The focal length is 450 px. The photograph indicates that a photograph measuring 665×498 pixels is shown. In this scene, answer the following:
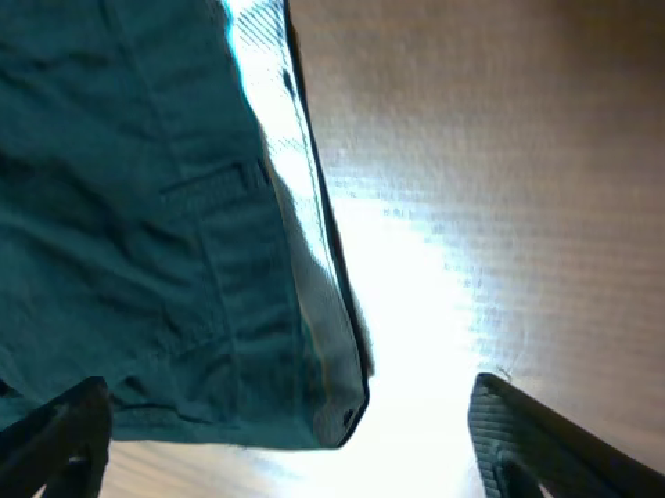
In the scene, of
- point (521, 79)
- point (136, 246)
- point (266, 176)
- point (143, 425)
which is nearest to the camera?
point (521, 79)

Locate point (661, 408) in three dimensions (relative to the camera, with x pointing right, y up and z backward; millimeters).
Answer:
(120, -59, -178)

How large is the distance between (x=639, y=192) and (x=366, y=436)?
15.1cm

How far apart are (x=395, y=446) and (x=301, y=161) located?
0.14 metres

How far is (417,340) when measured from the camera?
192 millimetres

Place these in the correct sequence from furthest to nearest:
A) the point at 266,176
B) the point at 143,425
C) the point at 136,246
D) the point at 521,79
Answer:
the point at 143,425 > the point at 136,246 > the point at 266,176 > the point at 521,79

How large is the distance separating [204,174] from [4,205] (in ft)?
0.36

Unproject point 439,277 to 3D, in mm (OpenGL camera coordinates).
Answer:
(41, -11, -179)

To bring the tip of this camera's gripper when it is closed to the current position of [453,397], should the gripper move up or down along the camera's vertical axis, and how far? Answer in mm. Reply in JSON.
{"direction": "down", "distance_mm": 29}

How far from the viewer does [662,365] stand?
0.17 m

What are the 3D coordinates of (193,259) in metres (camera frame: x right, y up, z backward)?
(-0.061, -0.005, -0.191)

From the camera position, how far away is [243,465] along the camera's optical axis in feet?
0.82

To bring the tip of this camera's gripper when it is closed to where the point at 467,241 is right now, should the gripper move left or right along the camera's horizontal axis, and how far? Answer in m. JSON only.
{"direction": "right", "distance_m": 0.059}

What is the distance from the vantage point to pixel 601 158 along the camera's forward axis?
151 millimetres

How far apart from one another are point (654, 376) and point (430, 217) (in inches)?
3.88

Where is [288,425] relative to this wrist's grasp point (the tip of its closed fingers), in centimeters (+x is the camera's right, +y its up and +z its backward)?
(-0.7, -3.3, -7.7)

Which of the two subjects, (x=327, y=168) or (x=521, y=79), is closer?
(x=521, y=79)

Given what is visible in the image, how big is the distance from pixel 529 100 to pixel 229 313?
0.14 m

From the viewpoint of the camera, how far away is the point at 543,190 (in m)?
0.16

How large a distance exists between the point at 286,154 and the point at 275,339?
0.07 meters

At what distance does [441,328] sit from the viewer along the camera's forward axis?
0.614 feet

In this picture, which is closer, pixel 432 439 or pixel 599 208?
pixel 599 208

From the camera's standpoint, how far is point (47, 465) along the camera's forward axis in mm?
68

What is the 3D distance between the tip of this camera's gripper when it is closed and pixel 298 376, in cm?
8.5

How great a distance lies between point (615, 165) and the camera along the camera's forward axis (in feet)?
0.49

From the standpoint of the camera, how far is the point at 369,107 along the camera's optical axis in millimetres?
161

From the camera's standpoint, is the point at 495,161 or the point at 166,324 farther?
the point at 166,324
